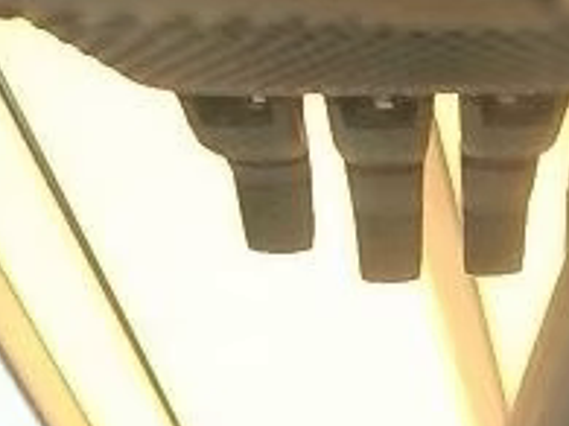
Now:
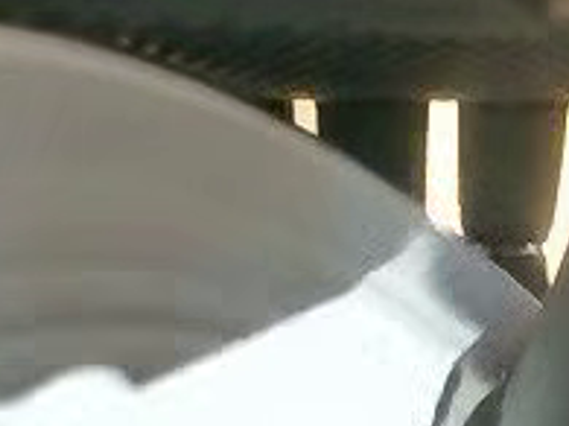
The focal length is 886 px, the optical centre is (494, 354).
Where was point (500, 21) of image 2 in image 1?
on the gripper
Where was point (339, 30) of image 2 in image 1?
on the gripper
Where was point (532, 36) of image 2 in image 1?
on the gripper
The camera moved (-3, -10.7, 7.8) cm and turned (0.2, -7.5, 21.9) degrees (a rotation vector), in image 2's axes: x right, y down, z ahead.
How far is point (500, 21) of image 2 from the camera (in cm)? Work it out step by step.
In image 1: it moves with the camera, so can't triangulate
Depth ≈ 6.1 cm
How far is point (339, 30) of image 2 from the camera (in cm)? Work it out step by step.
In image 1: it moves with the camera, so can't triangulate
Depth ≈ 6.6 cm
